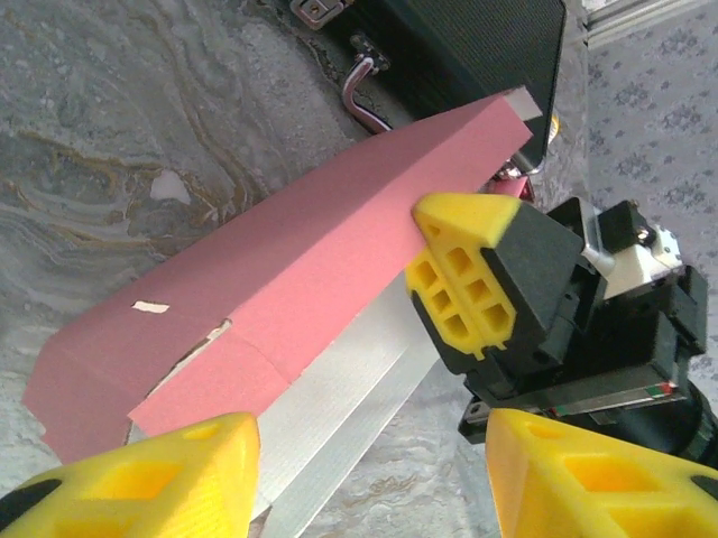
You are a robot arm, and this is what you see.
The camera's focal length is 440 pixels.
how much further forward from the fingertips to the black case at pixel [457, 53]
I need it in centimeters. 29.0 cm
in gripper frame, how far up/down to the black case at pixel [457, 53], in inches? Up by 3.0 in
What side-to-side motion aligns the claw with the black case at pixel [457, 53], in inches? Right by 2.5 in
